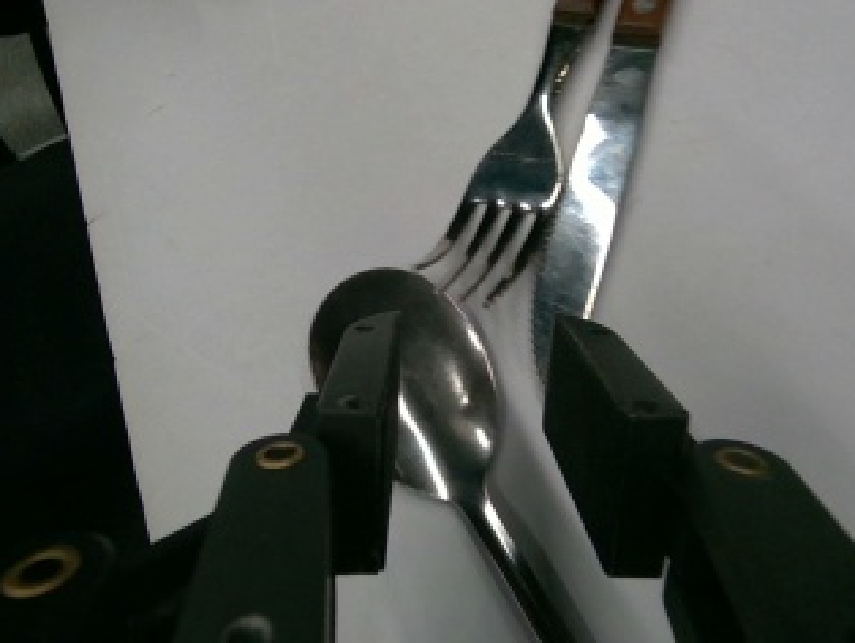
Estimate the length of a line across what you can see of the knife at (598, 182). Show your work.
Real size ≈ 1.4 cm
Endpoints: (569, 174), (624, 190)
Size in pixels = √((624 - 569)² + (190 - 174)²) = 57 px
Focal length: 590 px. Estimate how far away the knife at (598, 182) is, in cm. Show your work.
Depth = focal length × real size / size in pixels = 590 × 1.4 / 57 = 14.5 cm
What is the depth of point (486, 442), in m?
0.124
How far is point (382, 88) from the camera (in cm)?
18.1
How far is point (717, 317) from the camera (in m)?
0.129
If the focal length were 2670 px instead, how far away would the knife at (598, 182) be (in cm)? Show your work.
Depth = focal length × real size / size in pixels = 2670 × 1.4 / 57 = 65.6 cm
